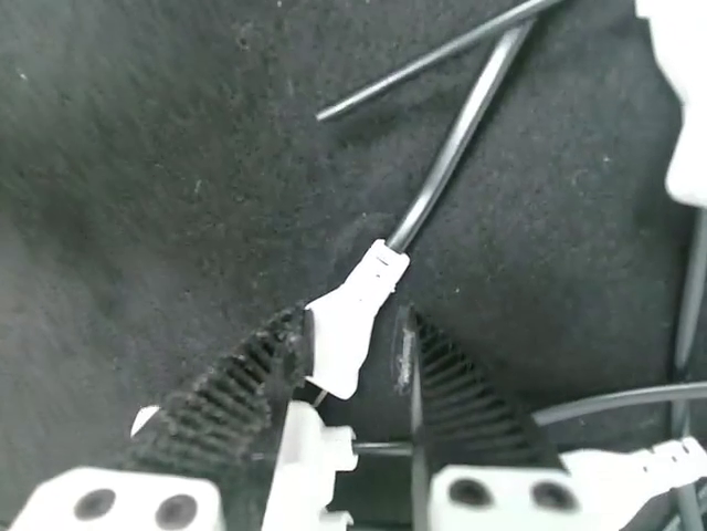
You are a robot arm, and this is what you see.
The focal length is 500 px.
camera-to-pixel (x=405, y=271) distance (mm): 120
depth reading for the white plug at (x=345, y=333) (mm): 120
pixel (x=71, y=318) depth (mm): 131
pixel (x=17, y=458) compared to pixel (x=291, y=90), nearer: pixel (x=291, y=90)
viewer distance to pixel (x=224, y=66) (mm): 104
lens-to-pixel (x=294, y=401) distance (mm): 136
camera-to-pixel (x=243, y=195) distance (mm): 115
